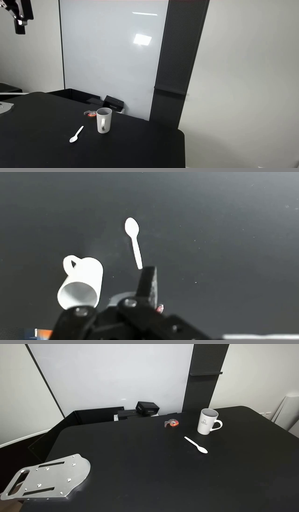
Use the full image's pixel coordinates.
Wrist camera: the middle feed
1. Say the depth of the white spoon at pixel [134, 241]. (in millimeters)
688 mm.
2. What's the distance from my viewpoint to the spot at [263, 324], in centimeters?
82.3 cm.
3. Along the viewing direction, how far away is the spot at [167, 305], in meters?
0.781 m.
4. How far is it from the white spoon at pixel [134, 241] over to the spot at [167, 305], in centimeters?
21.9 cm.
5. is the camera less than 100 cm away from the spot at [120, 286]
Yep.
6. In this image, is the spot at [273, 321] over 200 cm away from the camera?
Nope.
